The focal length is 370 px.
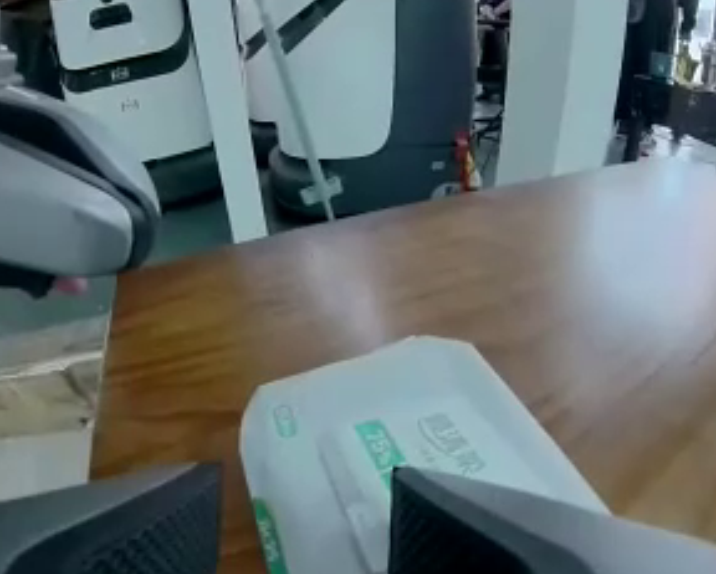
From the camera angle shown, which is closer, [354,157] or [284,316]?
[284,316]

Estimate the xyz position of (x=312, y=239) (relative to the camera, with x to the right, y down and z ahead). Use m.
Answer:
(-0.047, -0.049, 0.382)

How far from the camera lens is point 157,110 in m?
1.30

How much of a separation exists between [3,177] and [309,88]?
4.009ft

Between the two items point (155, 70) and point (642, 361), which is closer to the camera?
point (642, 361)

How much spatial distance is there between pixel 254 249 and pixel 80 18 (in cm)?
148.3

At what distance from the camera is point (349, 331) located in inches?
10.63

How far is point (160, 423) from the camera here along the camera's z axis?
19.8cm

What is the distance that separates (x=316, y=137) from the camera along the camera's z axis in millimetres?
1205

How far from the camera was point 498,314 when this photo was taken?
284mm

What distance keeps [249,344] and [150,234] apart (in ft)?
0.57

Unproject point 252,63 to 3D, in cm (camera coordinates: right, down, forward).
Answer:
(-51.9, -116.7, 171.8)

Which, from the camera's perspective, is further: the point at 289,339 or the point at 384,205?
the point at 384,205

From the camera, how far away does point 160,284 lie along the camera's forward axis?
12.61 inches

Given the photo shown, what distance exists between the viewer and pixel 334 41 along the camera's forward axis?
1.04m

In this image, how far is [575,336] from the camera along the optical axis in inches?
10.27

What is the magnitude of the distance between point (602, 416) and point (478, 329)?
0.330 ft
